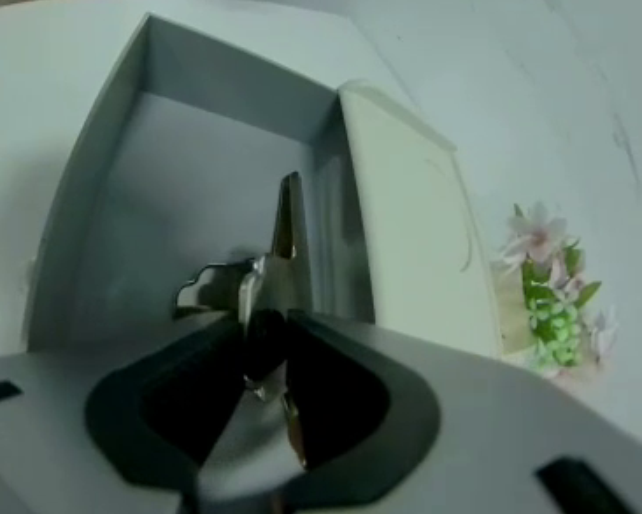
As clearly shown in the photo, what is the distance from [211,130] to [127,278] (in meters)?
0.103

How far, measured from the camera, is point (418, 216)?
15.8 centimetres

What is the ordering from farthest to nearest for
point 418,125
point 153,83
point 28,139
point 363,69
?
point 363,69 > point 418,125 > point 153,83 > point 28,139

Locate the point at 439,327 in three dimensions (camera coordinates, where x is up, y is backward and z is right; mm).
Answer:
(-40, -149, 65)

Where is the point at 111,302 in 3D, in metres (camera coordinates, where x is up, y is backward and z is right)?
(-0.026, -0.100, -0.092)

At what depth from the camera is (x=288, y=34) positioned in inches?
9.25

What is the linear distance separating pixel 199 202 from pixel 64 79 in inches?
4.57

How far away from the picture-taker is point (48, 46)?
0.074 m

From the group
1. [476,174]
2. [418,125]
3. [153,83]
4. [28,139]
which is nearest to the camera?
[28,139]

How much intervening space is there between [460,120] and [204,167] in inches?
17.69

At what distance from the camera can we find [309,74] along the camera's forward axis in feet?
0.799

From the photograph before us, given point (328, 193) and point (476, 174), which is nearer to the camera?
point (328, 193)

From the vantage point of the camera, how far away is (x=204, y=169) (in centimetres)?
13.9

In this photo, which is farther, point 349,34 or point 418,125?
point 349,34

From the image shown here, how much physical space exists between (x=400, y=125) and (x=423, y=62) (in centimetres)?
33.0

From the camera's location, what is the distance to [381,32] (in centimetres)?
36.8

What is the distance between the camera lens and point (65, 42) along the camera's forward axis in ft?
0.268

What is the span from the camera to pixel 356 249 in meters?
0.147

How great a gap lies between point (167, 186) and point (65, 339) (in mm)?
95

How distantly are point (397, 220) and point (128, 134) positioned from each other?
0.513 ft

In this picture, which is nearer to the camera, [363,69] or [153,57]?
[153,57]

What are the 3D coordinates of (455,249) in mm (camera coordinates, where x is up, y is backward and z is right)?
(2, -183, 93)

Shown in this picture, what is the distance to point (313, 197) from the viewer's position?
0.187 meters
